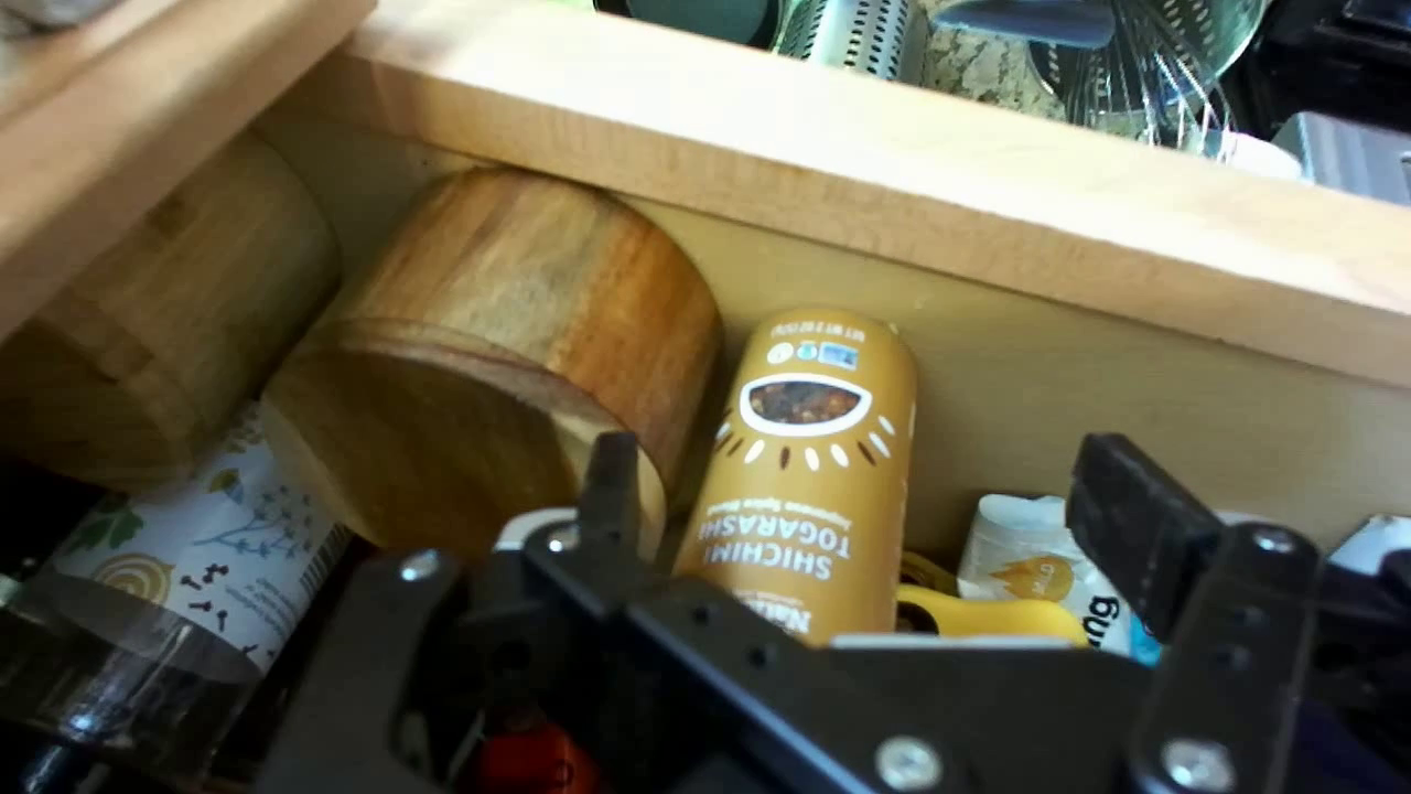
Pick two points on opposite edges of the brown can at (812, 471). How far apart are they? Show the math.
True size ≈ 4.4 cm
Edges: (715, 440), (906, 502)
Apparent size = √((906 - 715)² + (502 - 440)²) = 201 px
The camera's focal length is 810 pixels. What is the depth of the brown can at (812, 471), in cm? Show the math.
Distance from the camera = focal length · true size / apparent size = 810 · 4.4 / 201 = 17.7 cm
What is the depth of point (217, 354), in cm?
19.3
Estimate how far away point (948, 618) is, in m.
0.247
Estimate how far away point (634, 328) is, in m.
0.174
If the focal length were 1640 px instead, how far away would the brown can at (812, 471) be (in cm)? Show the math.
Distance from the camera = focal length · true size / apparent size = 1640 · 4.4 / 201 = 35.9 cm
